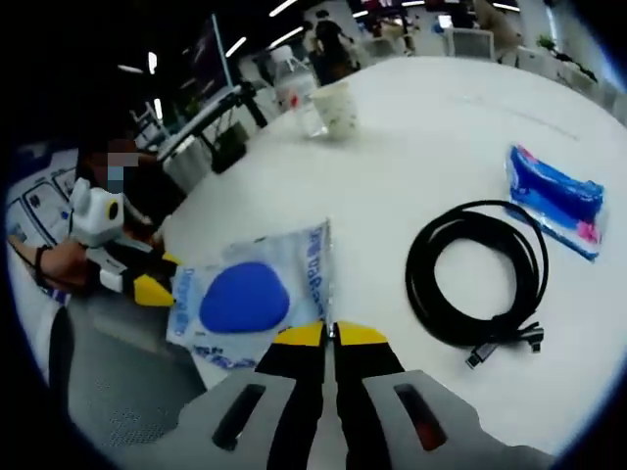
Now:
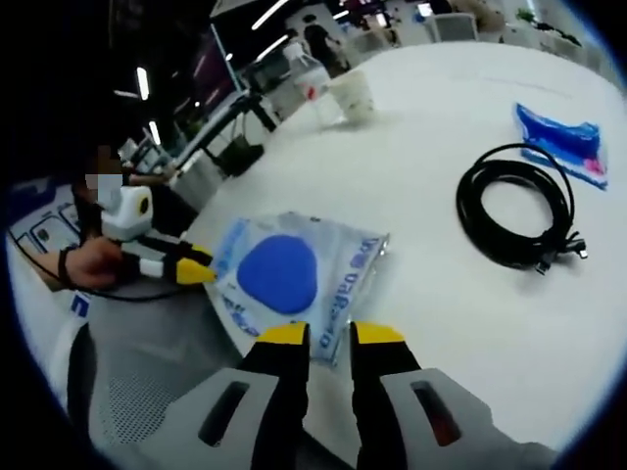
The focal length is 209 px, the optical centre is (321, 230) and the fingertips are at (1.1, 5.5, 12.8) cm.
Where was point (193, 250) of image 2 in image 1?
[162, 259]
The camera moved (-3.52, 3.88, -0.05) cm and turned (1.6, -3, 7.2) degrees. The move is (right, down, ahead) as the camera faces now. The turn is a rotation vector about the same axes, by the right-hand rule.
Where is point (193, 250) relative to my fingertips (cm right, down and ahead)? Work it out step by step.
In image 1: (162, 259)
Lens distortion: too large to triangulate
Estimated depth ≈ 25.1 cm
Right of the camera ≈ -18.0 cm
Down from the camera ≈ 2.8 cm
Offset = (right, down, depth) - fingertips = (-18.0, 2.8, 25.1) - (1.1, 5.5, 12.8) = (-19.1, -2.7, 12.3) cm
Would closing now pinch that exact spot? no
